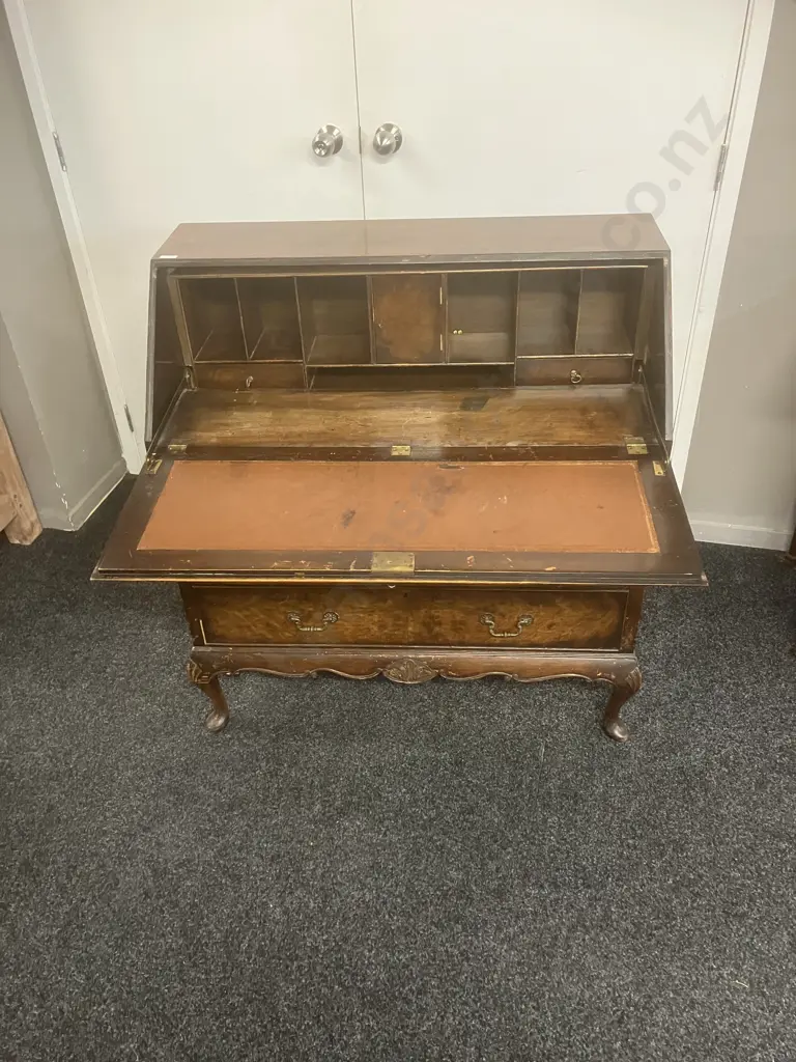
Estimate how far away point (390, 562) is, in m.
1.25
